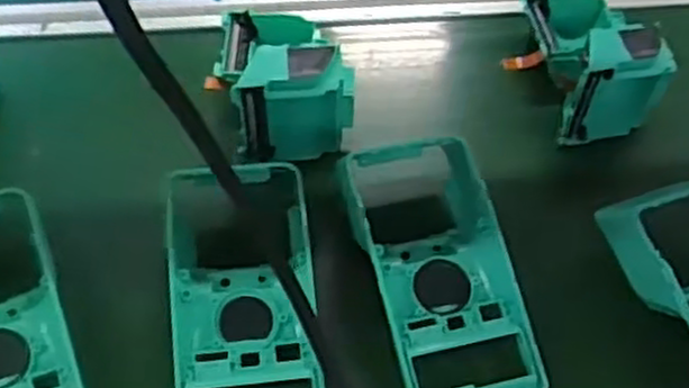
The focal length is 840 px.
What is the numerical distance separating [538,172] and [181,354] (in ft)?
1.042

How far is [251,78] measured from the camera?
544 millimetres

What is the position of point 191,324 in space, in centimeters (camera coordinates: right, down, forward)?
(-8.7, 7.5, 48.4)

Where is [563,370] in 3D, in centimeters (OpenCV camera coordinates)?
(16.2, 13.0, 61.2)

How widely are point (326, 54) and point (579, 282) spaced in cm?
24.5

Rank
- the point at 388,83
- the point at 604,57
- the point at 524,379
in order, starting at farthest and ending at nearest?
the point at 388,83
the point at 604,57
the point at 524,379

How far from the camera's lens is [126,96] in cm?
63.4

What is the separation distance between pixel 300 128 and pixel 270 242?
89 millimetres

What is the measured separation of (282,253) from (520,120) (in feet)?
0.772

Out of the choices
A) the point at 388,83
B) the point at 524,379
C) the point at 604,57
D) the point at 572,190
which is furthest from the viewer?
the point at 388,83

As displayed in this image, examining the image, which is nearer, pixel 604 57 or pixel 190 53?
pixel 604 57

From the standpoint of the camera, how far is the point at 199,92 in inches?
25.24

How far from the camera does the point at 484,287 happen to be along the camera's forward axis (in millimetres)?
510

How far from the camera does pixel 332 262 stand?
543 millimetres

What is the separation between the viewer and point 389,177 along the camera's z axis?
58.1 centimetres

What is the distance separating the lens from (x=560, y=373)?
614 mm

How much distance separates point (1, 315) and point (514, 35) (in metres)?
0.421

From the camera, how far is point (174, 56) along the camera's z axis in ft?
2.116

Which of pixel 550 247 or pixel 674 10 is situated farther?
pixel 674 10

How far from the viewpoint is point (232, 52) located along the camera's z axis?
2.026ft

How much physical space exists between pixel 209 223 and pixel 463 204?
0.542 feet

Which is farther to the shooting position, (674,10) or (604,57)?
(674,10)

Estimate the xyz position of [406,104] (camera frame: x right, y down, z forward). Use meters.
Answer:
(0.051, -0.073, 0.692)
